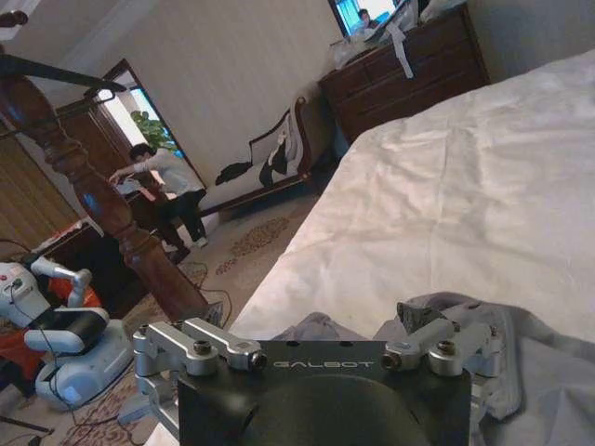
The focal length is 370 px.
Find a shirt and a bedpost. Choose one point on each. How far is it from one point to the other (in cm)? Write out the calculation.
Shirt: at (180, 178), depth ≈ 379.9 cm
Bedpost: at (25, 106), depth ≈ 69.5 cm
Offset across the image ≈ 70.6 cm
Depth offset = 379.9 − 69.5 = 310.4 cm
Distance = √(offset across the image² + depth offset²) = √(70.6² + 310.4²) = 318.3 cm
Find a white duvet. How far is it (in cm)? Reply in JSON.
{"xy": [466, 197], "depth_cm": 72.8}
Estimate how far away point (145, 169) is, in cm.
359.0
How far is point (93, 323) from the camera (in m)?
2.079
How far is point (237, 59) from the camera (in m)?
3.651
